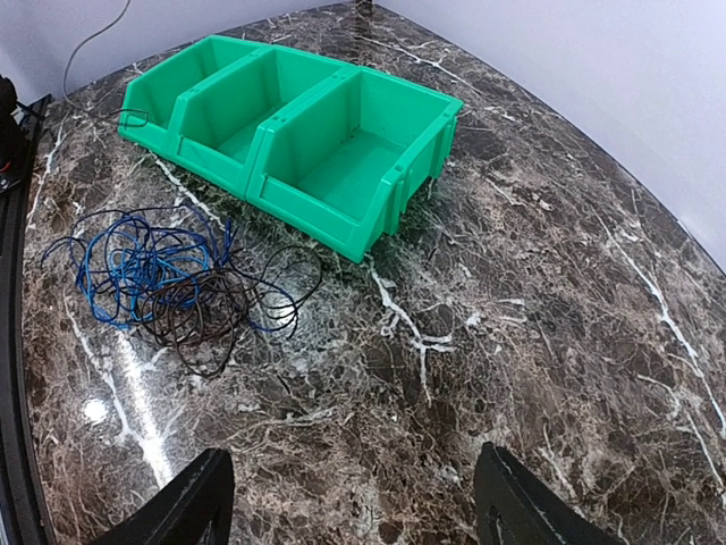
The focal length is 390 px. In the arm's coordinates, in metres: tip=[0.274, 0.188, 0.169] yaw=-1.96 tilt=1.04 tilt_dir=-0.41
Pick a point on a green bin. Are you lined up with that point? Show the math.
Green bin: pixel (391, 195)
Spot straight below the gripper: (348, 492)
Gap right in the image ≈ 0.032 m
Gap up in the image ≈ 0.199 m
Image right, in the arm's axes = (cos(yaw), sin(yaw)) = (cos(-1.96), sin(-1.96)) = (-0.379, -0.925)
Image up, in the arm's axes = (-sin(yaw), cos(yaw)) = (0.925, -0.379)
Move = gap right × image right + gap up × image up = 0.032 × (-0.379, -0.925) + 0.199 × (0.925, -0.379) = (0.172, -0.105) m
Target = tip + move = (0.274, 0.188) + (0.172, -0.105) = (0.446, 0.083) m
Distance to move = √(0.172² + (-0.105)²) = 0.202 m
Lined up (within 0.02 m)? 0.202 ≥ 0.02, so no
